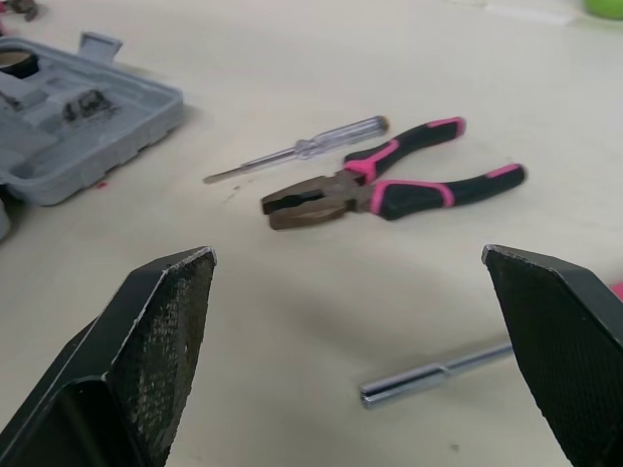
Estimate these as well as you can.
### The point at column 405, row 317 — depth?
I'd say 0.172 metres.

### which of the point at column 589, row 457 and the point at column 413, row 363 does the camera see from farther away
The farther one is the point at column 413, row 363.

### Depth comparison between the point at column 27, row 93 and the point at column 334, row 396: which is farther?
That's the point at column 27, row 93.

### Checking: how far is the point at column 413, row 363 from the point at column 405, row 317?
Best guess: 0.022 metres.

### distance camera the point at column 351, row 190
Roughly 0.217 metres.

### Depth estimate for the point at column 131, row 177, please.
Its depth is about 0.236 metres.

